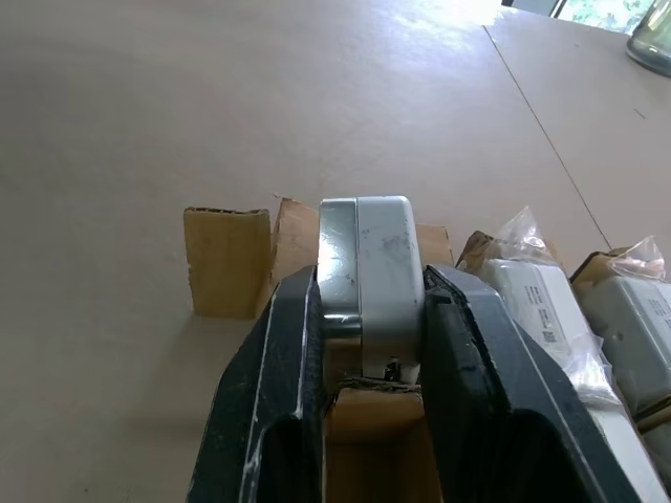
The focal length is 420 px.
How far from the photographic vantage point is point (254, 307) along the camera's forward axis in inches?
5.39

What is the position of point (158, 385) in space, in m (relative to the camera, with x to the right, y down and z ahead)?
(-0.053, 0.043, 0.129)

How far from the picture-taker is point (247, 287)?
0.13 m

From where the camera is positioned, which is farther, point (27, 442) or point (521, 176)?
point (521, 176)

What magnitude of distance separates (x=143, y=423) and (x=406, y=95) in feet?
0.81

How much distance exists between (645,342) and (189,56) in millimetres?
273

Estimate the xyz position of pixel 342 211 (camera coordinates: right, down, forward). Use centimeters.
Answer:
(0.3, -0.9, 9.9)

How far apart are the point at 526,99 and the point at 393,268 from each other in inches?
11.38

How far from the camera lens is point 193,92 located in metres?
0.23

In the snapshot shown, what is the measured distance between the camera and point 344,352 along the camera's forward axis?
85 mm

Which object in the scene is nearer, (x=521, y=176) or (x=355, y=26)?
(x=521, y=176)

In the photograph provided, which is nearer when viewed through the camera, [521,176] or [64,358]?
[64,358]

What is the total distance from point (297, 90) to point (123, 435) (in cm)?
21.1

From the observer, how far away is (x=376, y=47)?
1.052ft

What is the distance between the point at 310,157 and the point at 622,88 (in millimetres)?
318

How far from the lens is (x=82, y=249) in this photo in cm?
15.5

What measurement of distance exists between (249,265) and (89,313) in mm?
61

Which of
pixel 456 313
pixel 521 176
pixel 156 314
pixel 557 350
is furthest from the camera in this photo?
pixel 521 176

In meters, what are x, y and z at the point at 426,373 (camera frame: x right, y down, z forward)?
(0.019, 0.025, 0.082)

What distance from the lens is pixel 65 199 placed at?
16.9 cm

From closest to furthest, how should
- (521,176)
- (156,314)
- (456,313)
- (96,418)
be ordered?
(456,313) < (96,418) < (156,314) < (521,176)

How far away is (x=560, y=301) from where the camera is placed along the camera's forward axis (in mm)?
112

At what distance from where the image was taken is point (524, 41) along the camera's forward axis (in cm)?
39.2
